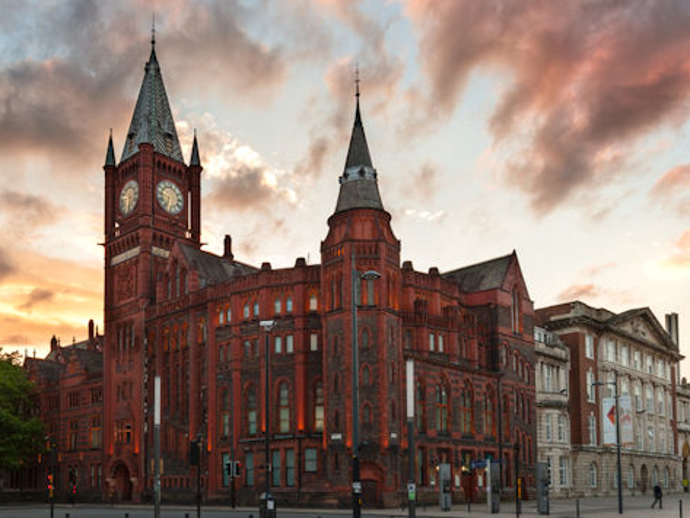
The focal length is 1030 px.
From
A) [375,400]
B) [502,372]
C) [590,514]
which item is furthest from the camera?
[502,372]

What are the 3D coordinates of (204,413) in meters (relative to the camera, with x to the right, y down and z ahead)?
(-10.32, 11.38, 75.08)

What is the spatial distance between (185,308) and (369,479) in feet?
73.0

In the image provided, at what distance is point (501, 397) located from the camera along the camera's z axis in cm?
7685

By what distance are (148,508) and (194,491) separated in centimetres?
440

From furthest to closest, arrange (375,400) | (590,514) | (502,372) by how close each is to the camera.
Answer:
(502,372) > (375,400) > (590,514)

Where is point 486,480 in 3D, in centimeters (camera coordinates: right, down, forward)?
(1004, 1578, 7358)

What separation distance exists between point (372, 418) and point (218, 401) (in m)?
13.5

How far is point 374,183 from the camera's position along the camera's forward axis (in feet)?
231

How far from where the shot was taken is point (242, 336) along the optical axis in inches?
2863

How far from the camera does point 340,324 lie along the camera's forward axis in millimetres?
67004

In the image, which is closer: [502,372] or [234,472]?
[234,472]

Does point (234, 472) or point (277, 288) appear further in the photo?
point (277, 288)

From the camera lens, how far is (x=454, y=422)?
72025 mm

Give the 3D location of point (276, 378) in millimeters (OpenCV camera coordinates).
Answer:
(-4734, 8231, 70415)

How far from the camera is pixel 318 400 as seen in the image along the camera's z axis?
225 ft

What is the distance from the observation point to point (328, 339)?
67654mm

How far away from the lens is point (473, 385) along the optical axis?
244ft

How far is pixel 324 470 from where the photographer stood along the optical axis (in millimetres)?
66202

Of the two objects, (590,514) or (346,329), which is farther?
(346,329)

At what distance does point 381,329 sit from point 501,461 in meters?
15.0

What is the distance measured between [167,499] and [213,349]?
484 inches

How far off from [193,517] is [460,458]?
2780 centimetres
